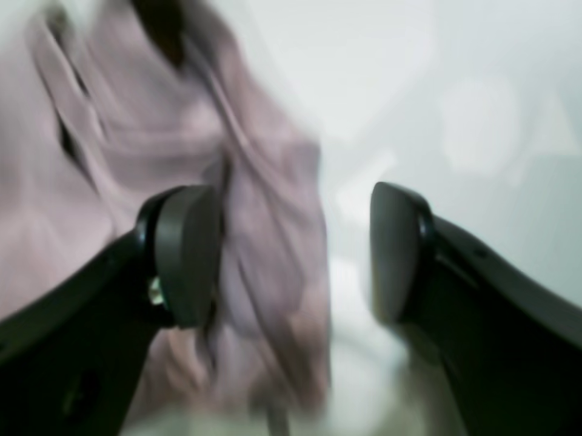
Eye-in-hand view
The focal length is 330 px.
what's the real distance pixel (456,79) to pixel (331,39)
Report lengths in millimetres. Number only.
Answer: 40
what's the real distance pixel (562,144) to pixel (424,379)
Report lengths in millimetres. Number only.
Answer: 89
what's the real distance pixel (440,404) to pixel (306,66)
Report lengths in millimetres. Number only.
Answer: 128
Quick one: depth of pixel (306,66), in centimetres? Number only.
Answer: 11.0
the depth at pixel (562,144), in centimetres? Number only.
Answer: 9.4
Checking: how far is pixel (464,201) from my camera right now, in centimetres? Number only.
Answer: 10.4
